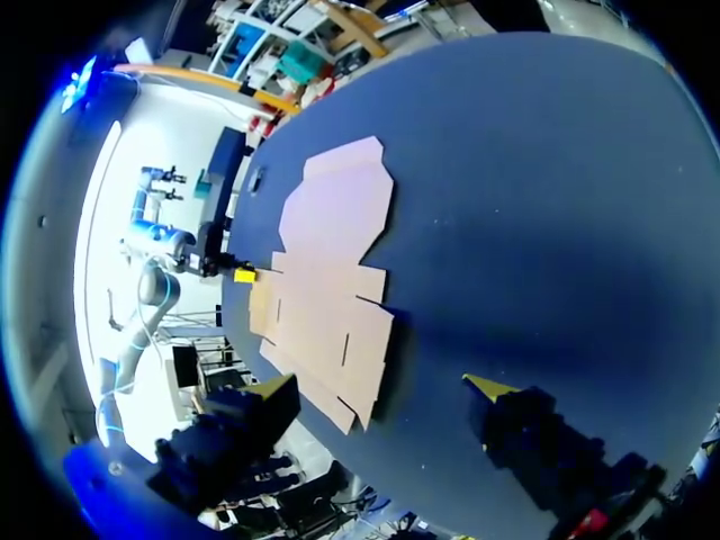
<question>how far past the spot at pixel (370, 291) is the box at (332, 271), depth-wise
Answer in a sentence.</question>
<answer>It's 1.9 inches farther away.</answer>
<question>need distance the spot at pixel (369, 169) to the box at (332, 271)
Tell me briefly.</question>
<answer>Looks like 5.8 inches.</answer>
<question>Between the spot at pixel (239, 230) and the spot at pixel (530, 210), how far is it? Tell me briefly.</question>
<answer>Looks like 30.1 inches.</answer>
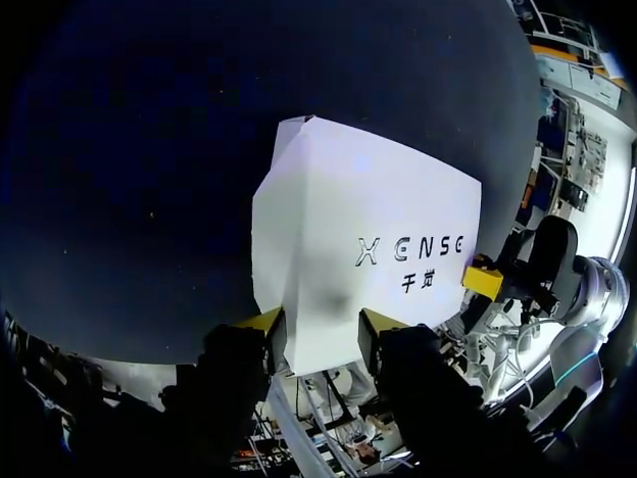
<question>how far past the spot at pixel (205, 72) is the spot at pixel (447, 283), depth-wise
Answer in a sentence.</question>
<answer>It's 3.7 inches farther away.</answer>
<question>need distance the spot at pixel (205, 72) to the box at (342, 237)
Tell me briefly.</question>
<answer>Looks like 4.8 inches.</answer>
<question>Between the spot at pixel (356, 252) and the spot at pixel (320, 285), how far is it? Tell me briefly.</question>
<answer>Looks like 1.0 inches.</answer>
